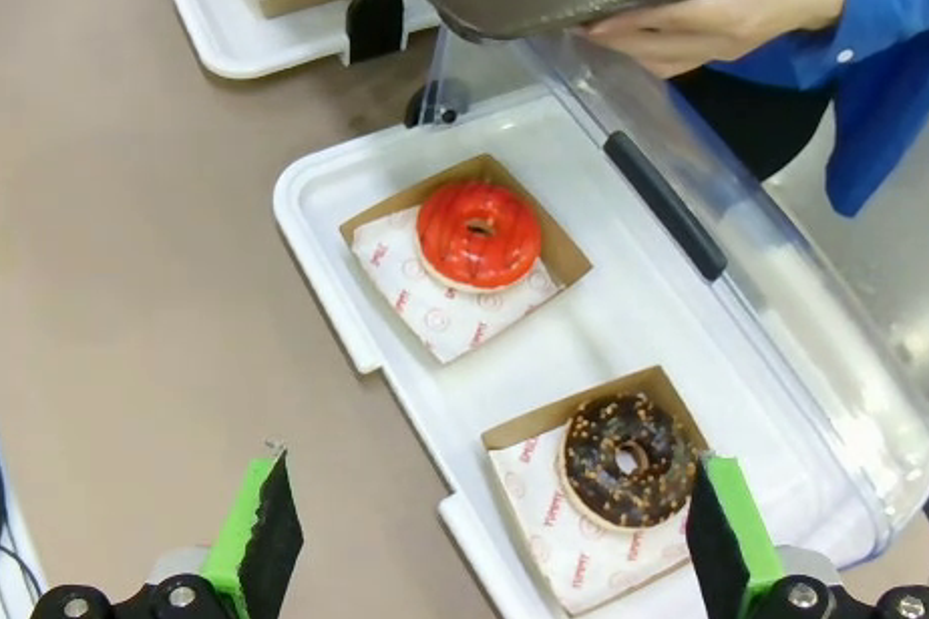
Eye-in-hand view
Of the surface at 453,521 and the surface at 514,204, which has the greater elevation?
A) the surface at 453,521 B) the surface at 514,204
B
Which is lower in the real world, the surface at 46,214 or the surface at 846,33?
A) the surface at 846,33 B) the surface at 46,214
B
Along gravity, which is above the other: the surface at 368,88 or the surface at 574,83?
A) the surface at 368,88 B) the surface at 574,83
B
